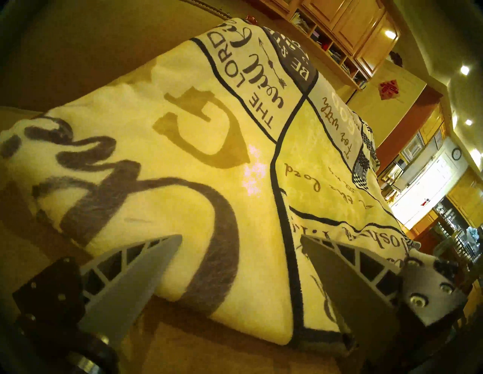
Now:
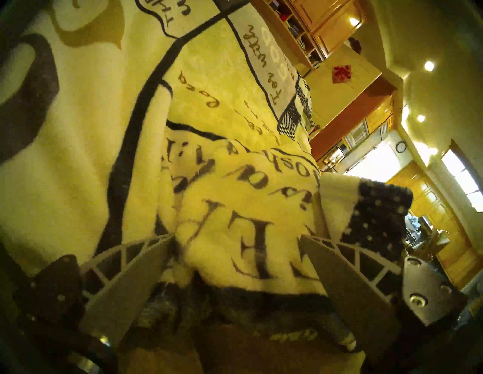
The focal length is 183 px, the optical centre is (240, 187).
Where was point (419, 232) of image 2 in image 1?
[478, 244]
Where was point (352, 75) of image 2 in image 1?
[399, 89]
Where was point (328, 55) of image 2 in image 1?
[373, 74]
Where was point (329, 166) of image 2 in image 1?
[388, 183]
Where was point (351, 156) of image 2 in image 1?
[410, 170]
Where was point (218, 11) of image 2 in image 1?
[301, 94]
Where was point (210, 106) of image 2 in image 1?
[316, 189]
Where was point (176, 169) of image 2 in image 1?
hidden
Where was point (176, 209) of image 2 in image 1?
hidden
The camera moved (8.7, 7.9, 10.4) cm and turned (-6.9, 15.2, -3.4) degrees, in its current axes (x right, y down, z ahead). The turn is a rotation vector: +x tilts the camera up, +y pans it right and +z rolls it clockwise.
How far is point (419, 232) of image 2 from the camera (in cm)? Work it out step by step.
Same point in image 1: (478, 244)
Lens distortion: too large to triangulate
Depth ≈ 278.2 cm
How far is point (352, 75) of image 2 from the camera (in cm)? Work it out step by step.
Same point in image 1: (399, 89)
Lens distortion: too large to triangulate
Depth ≈ 219.6 cm
